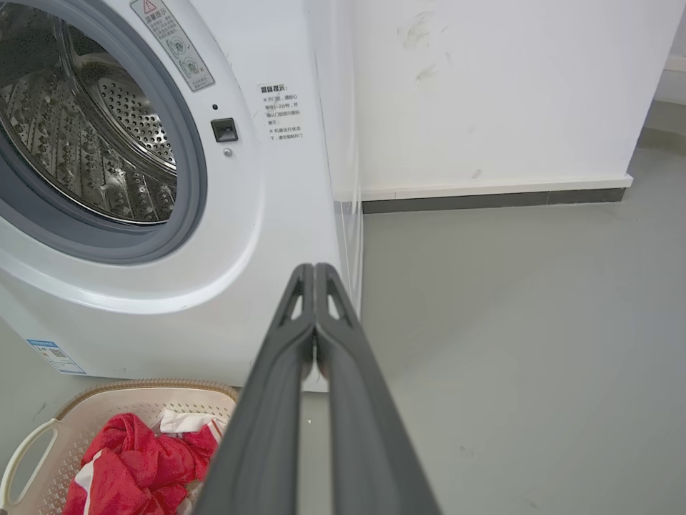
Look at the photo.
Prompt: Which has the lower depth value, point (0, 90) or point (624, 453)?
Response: point (0, 90)

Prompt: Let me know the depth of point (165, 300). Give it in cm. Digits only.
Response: 49.8

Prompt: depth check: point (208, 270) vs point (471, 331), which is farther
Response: point (471, 331)

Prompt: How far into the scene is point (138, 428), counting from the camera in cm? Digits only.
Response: 49.1

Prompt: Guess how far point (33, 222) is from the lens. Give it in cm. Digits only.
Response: 43.3

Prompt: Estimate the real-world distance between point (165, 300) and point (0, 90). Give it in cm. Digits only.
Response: 37.5

